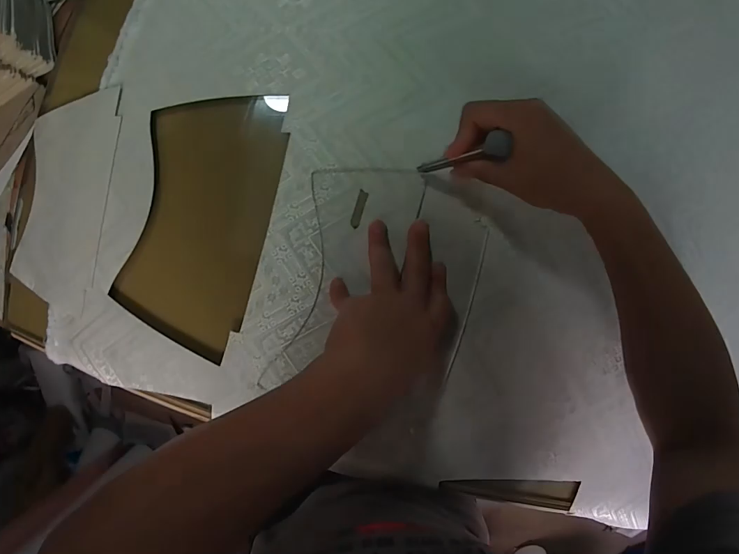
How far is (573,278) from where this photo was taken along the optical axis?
1.243 ft

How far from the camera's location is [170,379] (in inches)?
16.50

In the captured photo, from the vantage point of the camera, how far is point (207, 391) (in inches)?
16.33

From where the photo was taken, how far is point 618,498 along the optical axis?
14.94 inches

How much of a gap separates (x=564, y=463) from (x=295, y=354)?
303mm

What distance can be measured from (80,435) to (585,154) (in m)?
1.905

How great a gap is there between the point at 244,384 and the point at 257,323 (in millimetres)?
66

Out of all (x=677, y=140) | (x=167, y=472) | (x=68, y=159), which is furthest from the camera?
(x=68, y=159)

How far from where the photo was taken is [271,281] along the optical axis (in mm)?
405

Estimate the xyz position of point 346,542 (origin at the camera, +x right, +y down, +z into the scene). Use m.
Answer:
(-0.016, 0.227, 0.315)

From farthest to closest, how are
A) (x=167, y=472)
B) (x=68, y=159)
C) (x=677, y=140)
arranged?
(x=68, y=159) > (x=677, y=140) > (x=167, y=472)

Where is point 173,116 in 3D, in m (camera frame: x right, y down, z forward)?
(-0.210, -0.182, 0.412)

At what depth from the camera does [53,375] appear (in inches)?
55.05

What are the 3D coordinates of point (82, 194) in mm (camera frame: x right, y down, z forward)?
(-338, -106, 421)

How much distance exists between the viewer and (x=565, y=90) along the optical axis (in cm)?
37.3

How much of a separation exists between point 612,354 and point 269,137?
1.332ft

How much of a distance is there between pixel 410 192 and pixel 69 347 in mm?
438

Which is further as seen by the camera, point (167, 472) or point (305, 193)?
point (305, 193)

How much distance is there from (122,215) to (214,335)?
0.577 feet

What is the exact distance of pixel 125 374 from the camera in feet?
1.388

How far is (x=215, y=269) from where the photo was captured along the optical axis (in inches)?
16.15

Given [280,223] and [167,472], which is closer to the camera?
[167,472]
